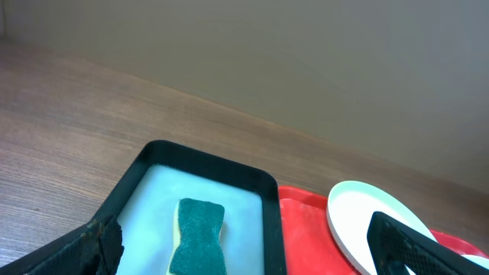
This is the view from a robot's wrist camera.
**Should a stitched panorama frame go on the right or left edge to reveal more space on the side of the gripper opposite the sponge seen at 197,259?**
right

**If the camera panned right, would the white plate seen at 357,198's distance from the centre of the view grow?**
no

